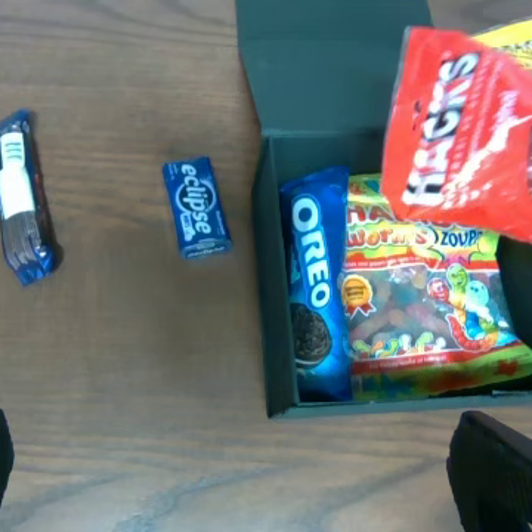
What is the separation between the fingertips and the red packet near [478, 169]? 20.5 centimetres.
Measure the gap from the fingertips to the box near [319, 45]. 44.5 centimetres.
